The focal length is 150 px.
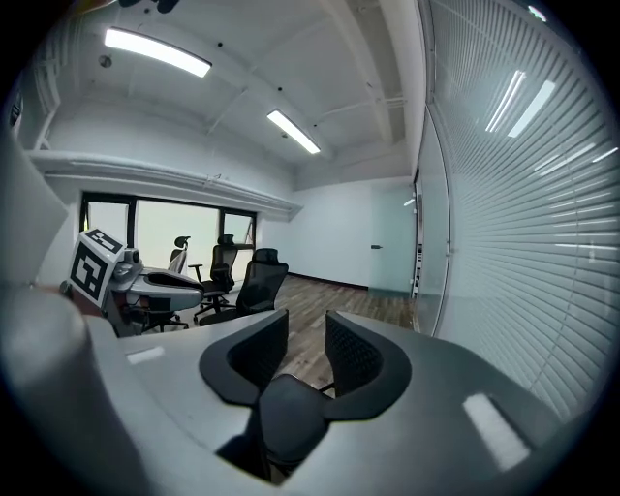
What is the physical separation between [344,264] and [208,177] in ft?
9.116

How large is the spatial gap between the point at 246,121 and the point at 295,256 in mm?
2958

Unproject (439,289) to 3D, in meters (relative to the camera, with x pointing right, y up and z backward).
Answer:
(0.984, -0.373, -0.878)

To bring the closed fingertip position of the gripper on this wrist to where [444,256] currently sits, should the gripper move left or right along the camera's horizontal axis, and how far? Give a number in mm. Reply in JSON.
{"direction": "right", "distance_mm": 974}

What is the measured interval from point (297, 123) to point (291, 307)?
2.929 m

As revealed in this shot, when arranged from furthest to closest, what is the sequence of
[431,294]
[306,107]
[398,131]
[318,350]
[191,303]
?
[398,131] → [306,107] → [318,350] → [431,294] → [191,303]

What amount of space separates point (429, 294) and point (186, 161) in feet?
11.370

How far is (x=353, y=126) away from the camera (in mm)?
2204

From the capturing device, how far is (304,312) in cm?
199.3

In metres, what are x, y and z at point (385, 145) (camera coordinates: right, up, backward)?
(1.503, 1.917, -2.473)

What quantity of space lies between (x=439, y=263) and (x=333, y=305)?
167.4 centimetres

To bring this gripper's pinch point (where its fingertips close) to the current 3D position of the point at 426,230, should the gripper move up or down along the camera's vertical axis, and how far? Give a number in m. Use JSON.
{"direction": "up", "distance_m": 0.171}

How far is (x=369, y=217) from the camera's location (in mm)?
2654

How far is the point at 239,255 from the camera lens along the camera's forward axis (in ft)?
9.268

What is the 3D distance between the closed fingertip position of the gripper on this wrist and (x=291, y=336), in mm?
1687

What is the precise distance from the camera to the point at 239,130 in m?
2.115

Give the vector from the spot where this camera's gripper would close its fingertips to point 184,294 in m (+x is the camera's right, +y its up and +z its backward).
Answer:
(-0.156, -0.017, -0.042)

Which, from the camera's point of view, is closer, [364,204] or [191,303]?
[191,303]

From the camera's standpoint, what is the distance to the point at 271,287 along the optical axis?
48.88 inches

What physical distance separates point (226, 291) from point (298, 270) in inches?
82.74

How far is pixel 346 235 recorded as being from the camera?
9.521 ft

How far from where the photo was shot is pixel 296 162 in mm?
3339

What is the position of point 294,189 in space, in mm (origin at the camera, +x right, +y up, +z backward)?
(-396, 1290, -3565)

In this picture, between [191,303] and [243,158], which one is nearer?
[191,303]

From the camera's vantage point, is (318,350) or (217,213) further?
(217,213)

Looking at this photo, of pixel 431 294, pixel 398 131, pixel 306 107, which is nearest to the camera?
pixel 431 294

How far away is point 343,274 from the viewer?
2.971 meters
